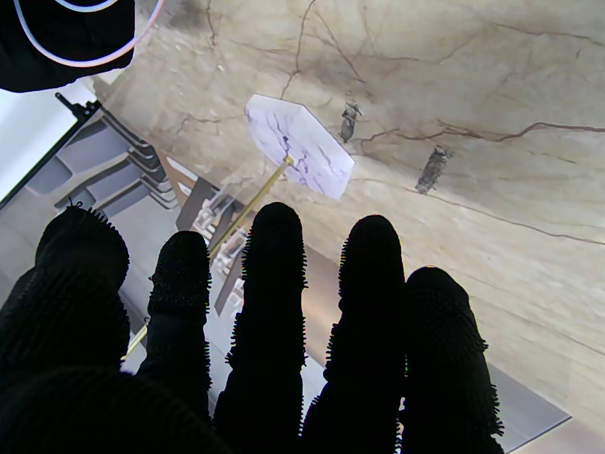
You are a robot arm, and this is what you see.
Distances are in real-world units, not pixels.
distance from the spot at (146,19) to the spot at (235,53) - 99 millimetres
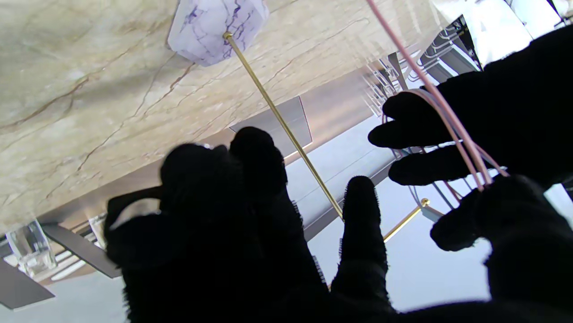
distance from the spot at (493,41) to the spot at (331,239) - 4332 millimetres
